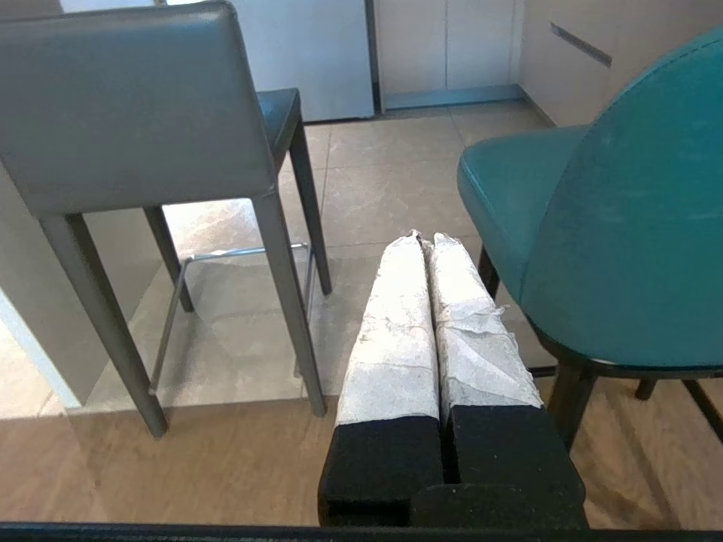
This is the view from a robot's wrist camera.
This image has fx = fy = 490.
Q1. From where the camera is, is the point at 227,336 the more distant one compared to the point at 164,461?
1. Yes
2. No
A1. 1. Yes

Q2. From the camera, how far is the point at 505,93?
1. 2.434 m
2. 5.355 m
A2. 1. 2.434 m

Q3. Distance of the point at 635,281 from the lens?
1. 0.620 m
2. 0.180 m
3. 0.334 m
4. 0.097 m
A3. 3. 0.334 m

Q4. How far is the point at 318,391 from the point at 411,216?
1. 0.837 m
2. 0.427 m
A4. 1. 0.837 m

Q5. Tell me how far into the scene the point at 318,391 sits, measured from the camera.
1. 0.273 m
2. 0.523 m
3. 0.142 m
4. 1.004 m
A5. 4. 1.004 m

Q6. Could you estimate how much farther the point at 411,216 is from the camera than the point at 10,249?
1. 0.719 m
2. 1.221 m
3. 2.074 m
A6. 1. 0.719 m

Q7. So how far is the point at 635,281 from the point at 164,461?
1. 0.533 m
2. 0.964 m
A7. 2. 0.964 m

